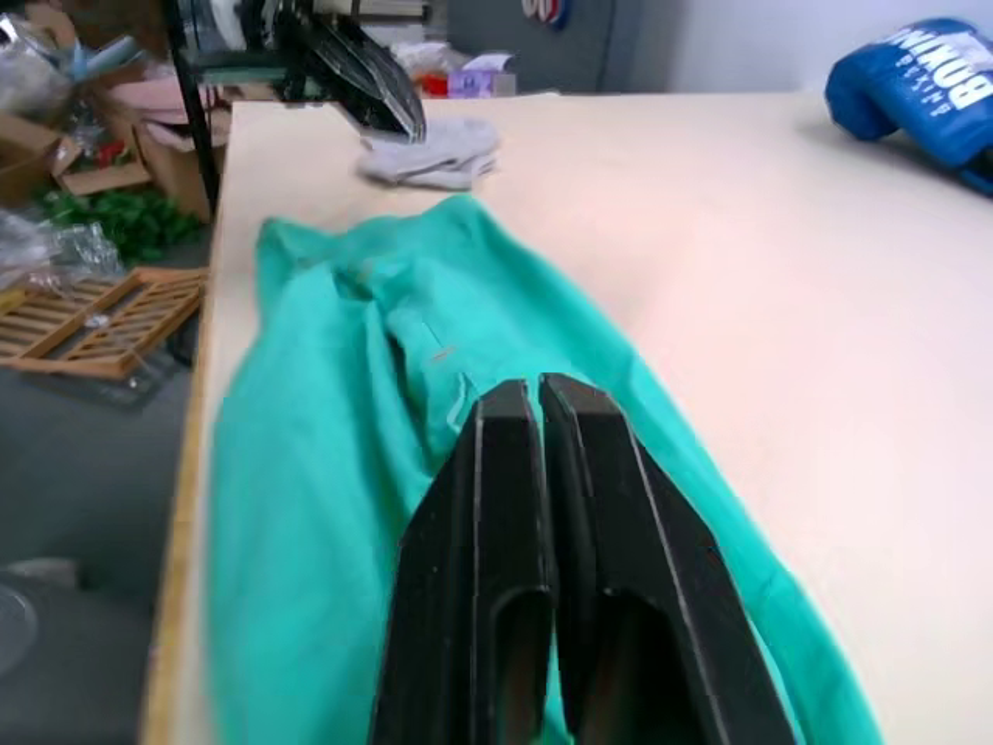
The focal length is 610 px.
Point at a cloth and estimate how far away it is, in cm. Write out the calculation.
Pixel: (453, 155)
Endpoints: (365, 154), (492, 154)
Apparent size = 492 − 365 = 127 px
Real size ≈ 11.6 cm
Distance from the camera = focal length × real size ÷ apparent size = 610 × 11.6 ÷ 127 = 55.7 cm
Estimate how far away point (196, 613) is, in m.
0.191
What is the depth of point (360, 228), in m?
0.367
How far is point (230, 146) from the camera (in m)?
0.562
